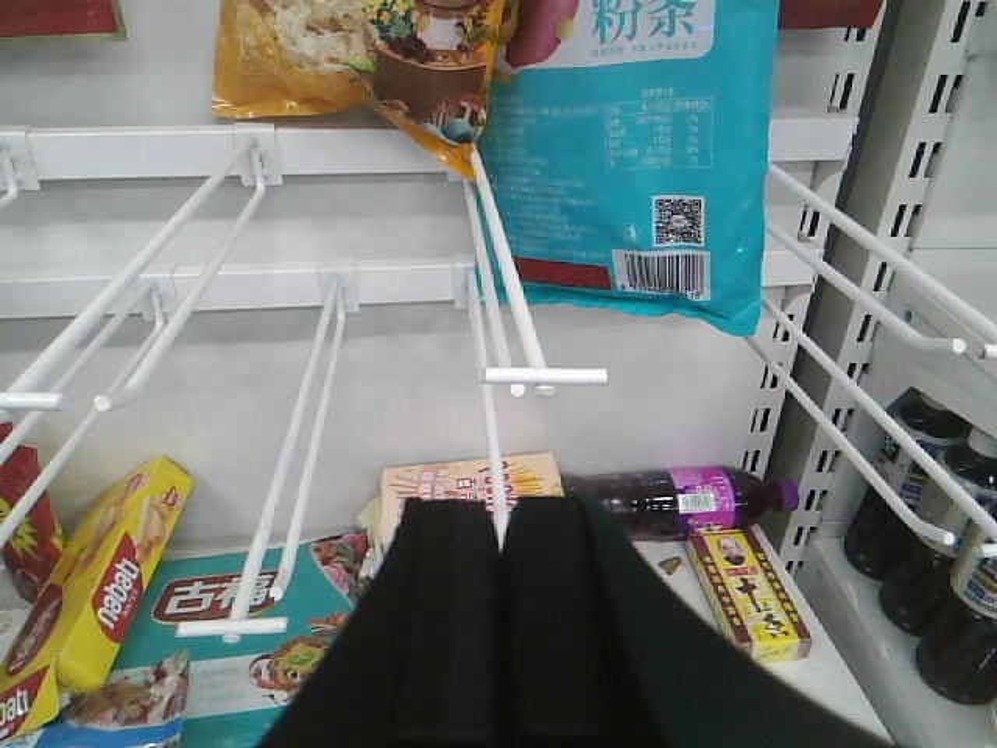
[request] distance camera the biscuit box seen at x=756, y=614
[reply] about 60.1 centimetres
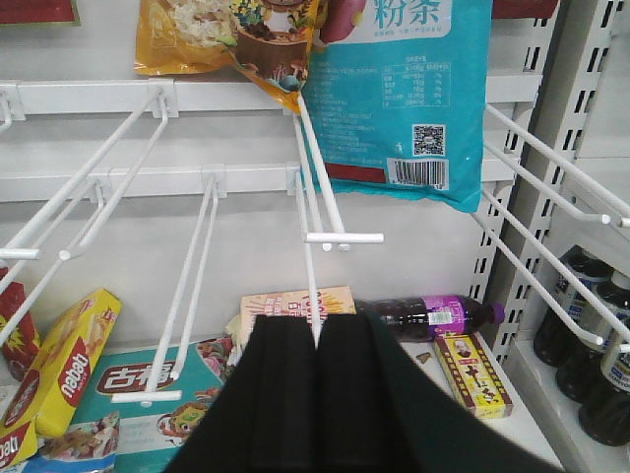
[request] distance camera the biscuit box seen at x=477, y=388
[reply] about 60.1 centimetres
